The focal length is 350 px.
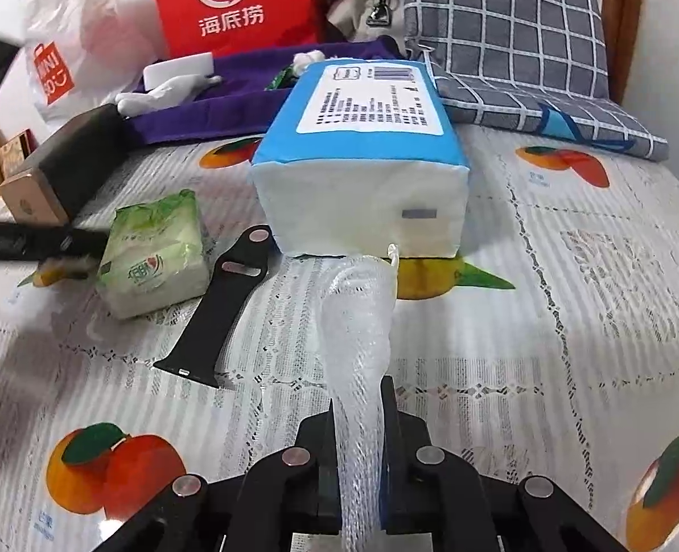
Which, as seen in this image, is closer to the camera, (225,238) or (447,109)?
(225,238)

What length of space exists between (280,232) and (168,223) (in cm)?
6.2

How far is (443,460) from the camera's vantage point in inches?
2.72

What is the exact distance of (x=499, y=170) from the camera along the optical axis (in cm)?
21.4

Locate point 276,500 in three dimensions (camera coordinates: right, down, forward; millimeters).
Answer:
(-13, 44, 58)

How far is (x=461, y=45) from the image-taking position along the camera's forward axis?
314 mm

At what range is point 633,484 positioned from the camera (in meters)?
0.08

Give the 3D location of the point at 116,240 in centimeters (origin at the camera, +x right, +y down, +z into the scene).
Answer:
(-11.7, -2.0, 15.7)

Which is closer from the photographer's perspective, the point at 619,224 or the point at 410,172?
the point at 410,172

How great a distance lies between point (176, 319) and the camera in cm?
15.3

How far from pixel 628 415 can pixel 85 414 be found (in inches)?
9.42

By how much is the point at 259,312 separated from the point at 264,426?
2.04 inches

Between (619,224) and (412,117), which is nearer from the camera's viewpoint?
(412,117)

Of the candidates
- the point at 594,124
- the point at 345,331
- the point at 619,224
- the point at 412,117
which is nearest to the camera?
the point at 345,331

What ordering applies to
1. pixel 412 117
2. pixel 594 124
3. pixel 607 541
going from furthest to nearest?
1. pixel 594 124
2. pixel 412 117
3. pixel 607 541

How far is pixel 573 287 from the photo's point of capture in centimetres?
14.5

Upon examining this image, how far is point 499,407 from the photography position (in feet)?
0.37

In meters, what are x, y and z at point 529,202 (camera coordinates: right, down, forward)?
(0.116, -0.047, 0.191)

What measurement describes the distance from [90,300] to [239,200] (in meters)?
0.11

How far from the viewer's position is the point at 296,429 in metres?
0.12

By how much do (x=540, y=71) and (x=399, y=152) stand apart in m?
0.35

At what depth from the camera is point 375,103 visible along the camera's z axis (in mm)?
161

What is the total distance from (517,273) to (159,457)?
0.18 metres
